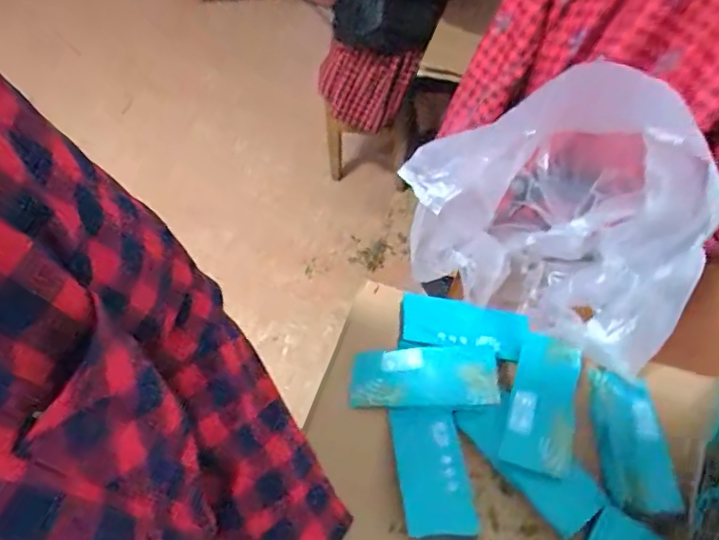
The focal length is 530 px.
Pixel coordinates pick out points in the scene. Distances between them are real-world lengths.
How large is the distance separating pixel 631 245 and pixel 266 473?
49.2cm

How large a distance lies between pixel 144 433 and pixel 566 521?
0.33 metres

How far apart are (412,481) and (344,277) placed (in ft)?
3.11

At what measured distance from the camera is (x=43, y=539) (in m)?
0.19

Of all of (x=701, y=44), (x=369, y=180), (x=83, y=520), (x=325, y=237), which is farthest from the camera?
(x=369, y=180)

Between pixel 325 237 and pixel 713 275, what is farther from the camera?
pixel 325 237

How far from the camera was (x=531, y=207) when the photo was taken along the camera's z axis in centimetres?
80.4

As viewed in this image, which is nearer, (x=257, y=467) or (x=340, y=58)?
(x=257, y=467)

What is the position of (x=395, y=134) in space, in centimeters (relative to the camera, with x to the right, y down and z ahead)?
(9.5, -36.1, 140.7)

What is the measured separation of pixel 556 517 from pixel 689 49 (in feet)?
2.19

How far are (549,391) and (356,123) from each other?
1089 millimetres

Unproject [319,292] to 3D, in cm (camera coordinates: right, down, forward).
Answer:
(-10.2, 5.6, 134.7)

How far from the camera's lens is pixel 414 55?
3.724 feet

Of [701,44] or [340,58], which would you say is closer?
[701,44]

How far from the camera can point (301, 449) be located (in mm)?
394

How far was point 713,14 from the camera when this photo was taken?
70.7 cm

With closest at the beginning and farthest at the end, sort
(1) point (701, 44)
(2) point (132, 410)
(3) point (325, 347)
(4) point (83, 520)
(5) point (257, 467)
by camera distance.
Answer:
(4) point (83, 520), (2) point (132, 410), (5) point (257, 467), (1) point (701, 44), (3) point (325, 347)

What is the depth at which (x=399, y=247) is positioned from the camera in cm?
140.5

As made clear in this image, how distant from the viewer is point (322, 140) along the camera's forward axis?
4.887ft

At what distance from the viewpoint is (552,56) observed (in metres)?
0.84

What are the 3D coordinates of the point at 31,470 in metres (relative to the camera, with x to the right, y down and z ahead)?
(-0.116, 0.071, 0.187)

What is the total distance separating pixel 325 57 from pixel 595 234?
35.21 inches

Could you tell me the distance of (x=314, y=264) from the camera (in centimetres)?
137.2
